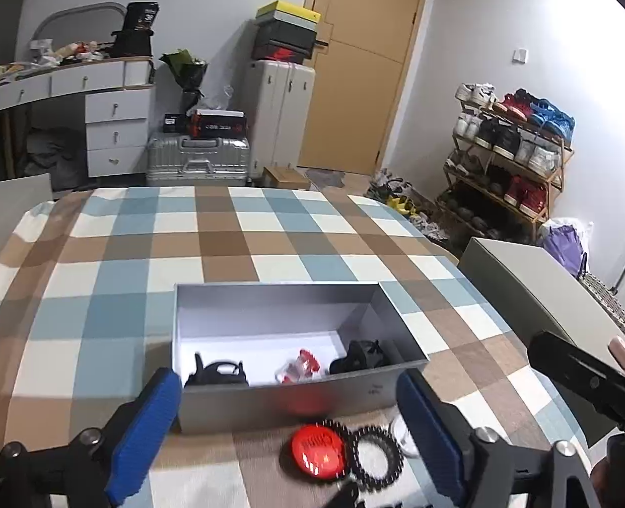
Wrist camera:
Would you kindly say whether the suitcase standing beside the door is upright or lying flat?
It is standing upright.
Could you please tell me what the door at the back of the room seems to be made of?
The door seems to be made of wood.
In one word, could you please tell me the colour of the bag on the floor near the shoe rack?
Purple
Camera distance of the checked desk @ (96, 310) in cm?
25.1 centimetres
